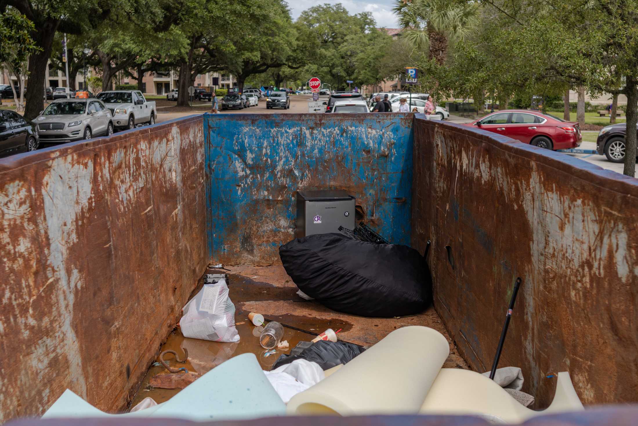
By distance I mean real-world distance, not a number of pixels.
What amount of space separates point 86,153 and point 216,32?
2763 cm

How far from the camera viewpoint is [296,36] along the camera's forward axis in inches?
2549

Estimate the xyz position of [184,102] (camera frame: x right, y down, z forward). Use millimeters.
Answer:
(-12280, -10019, 52344)

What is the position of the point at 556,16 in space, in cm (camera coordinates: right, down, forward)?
(476, -392, 1149)

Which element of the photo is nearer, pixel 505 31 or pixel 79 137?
pixel 505 31

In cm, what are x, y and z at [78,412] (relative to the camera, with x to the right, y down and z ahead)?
(-86, 71, 204)

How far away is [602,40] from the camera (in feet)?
32.9

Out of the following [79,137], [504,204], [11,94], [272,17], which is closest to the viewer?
[504,204]

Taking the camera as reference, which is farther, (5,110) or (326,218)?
(5,110)

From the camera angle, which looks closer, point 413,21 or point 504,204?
point 504,204

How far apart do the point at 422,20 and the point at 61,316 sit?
2801cm

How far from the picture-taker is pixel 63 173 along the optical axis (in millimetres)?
3150

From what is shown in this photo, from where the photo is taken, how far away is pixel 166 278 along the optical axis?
5.16 metres

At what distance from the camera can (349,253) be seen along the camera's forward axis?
587 centimetres

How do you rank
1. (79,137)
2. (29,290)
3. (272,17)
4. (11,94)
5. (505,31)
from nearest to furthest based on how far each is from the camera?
(29,290)
(505,31)
(79,137)
(272,17)
(11,94)

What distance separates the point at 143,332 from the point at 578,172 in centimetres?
330

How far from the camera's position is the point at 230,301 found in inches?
210

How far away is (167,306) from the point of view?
5.20m

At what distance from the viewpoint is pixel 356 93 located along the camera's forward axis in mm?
29984

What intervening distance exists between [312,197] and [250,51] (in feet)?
151

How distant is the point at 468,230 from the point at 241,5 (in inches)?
1010

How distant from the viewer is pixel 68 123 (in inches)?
790

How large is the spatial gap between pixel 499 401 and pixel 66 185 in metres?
2.51
